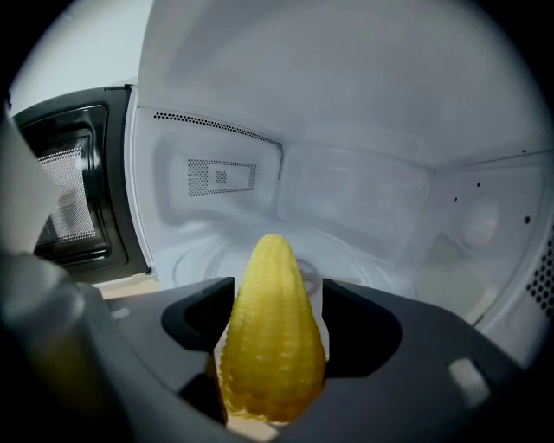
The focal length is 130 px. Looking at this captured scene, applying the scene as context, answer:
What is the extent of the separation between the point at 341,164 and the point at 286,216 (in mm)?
169

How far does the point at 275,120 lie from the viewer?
187 mm

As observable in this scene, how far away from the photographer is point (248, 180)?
26.4cm

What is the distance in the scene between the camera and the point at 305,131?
8.37 inches

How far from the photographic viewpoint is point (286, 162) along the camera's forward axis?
0.971 feet

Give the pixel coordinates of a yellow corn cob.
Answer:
(273, 338)

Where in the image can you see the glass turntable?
(209,252)

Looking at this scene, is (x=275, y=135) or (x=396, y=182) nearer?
(x=396, y=182)

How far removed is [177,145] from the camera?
125 millimetres

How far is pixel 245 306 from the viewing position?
6.7cm

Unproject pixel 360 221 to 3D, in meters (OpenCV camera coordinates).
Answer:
(0.155, 0.005, 0.220)

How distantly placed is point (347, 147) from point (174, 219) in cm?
30.1

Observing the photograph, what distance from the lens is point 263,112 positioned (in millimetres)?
165

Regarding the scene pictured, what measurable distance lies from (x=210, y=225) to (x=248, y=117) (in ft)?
0.604

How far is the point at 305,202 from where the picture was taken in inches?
11.36

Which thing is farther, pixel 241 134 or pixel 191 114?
pixel 241 134

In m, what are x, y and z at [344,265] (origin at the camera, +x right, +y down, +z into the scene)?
(0.103, 0.072, 0.180)

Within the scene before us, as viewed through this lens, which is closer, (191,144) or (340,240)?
(191,144)

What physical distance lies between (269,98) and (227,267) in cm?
22.0
